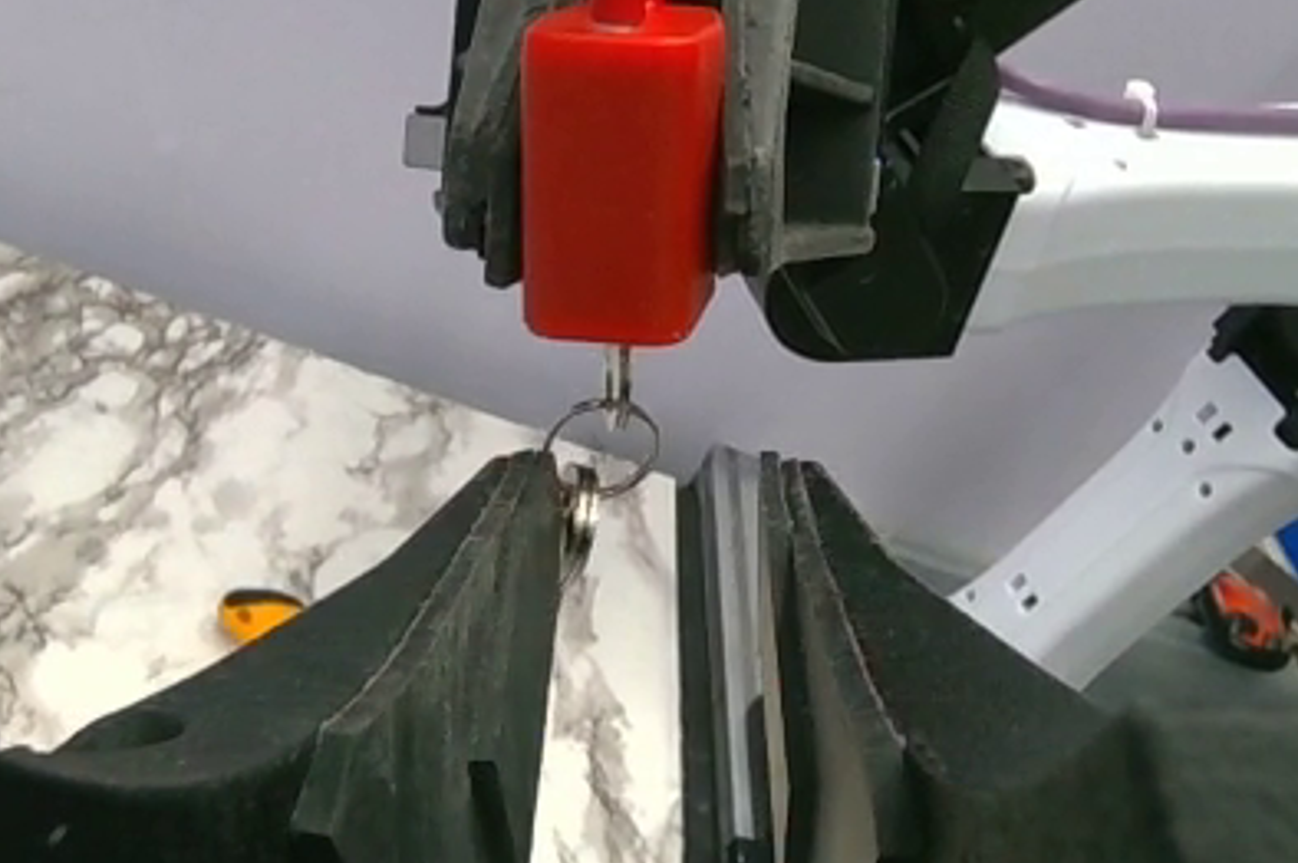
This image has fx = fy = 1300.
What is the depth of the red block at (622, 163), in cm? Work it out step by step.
Real span ≈ 3.1 cm
Edge pixels: (622, 27), (622, 344)
Span in the image = 344 - 27 = 317 px
Depth = focal length · real span / span in the image = 1300 · 3.1 / 317 = 12.7 cm
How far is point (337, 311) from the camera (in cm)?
79.5
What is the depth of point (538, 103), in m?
0.12
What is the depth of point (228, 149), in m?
0.73
